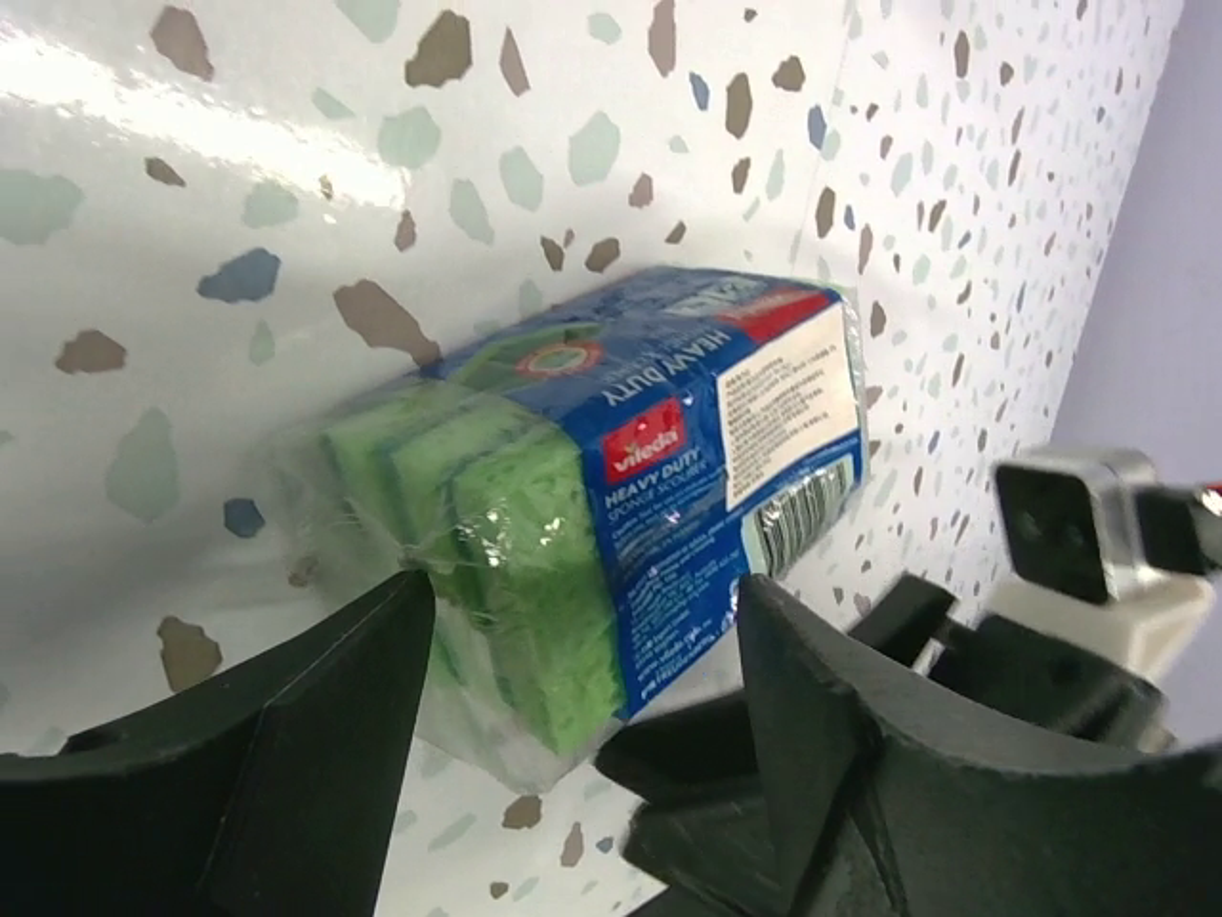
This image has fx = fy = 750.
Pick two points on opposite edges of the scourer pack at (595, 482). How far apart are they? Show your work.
Physical span ≈ 9.3 cm
Edge pixels: (521, 323), (683, 669)
Span in the image = √((683 - 521)² + (669 - 323)²) = 382 px
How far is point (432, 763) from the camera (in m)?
0.213
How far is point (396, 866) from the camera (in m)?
0.214
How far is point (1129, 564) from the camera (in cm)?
20.4
